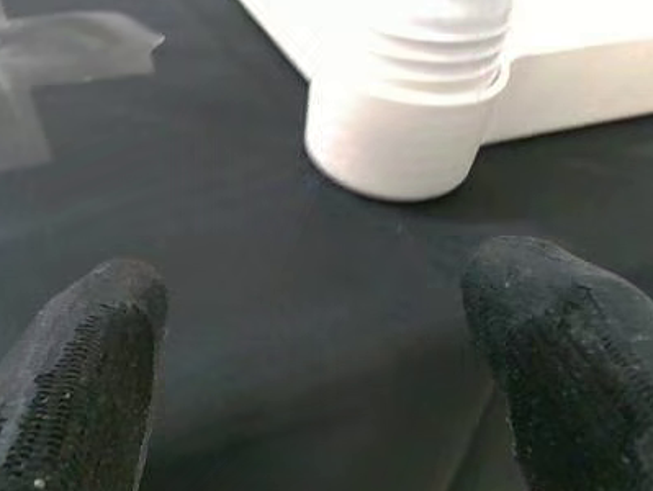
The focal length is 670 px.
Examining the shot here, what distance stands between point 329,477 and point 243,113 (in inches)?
5.21

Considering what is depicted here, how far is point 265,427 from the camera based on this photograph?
154 mm

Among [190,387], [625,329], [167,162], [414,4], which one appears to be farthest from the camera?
[167,162]

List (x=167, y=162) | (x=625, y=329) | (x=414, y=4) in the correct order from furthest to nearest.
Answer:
1. (x=167, y=162)
2. (x=414, y=4)
3. (x=625, y=329)

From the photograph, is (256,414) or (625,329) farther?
(256,414)

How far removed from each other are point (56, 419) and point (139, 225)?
0.432ft

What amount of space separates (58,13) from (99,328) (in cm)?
24.9

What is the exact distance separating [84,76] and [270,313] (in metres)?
0.139

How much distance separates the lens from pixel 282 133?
0.780ft

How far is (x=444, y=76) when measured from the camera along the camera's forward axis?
0.632ft

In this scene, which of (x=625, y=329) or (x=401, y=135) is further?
(x=401, y=135)

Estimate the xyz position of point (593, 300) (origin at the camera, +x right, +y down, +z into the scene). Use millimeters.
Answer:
(30, 6, 76)

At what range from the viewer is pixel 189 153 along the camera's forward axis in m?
0.220

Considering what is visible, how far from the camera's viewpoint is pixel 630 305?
0.075 meters

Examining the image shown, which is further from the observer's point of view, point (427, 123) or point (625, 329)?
point (427, 123)

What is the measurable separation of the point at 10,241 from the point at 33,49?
0.116 meters

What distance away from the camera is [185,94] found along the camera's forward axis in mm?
249

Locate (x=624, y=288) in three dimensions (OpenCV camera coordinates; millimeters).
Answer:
(34, 5, 79)

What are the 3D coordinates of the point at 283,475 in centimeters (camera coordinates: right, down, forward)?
(-1.1, 5.7, 16.6)

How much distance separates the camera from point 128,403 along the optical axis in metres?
0.078

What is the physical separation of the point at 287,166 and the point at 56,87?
0.317ft

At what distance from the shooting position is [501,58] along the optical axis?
0.682 feet

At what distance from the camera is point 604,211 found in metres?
0.229
